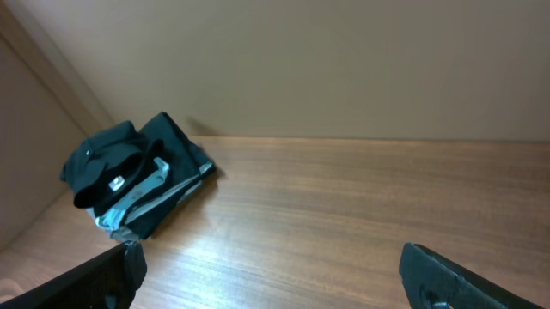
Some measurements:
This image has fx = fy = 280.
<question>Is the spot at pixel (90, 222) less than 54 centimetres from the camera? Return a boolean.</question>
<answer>false</answer>
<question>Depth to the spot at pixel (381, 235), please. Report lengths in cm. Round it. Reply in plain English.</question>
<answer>Maybe 50 centimetres.</answer>
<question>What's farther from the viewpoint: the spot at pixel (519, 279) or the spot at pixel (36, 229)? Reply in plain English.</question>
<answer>Looks like the spot at pixel (36, 229).</answer>
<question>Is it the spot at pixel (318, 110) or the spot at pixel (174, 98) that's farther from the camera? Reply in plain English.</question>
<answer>The spot at pixel (174, 98), by depth.</answer>
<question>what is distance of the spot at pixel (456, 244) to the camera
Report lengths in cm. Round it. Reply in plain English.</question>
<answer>46 centimetres or so.</answer>
